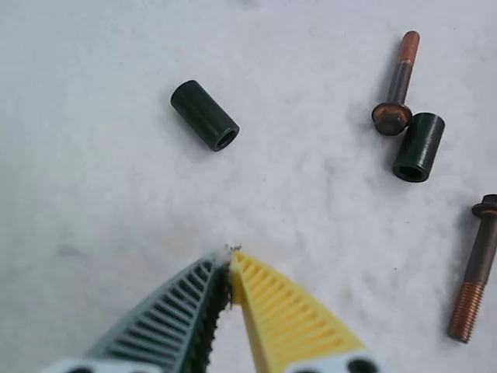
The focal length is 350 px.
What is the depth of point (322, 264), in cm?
17.1
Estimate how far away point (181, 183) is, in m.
0.177
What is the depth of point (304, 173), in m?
0.187
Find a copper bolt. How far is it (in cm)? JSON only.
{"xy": [399, 85], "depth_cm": 19.9}
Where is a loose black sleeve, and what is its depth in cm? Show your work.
Pixel: (205, 116)
Edge pixels: (177, 87), (229, 143)
Apparent size = √((229 - 177)² + (143 - 87)²) = 76 px
Real size ≈ 3.8 cm
Depth = focal length × real size / apparent size = 350 × 3.8 / 76 = 17.5 cm
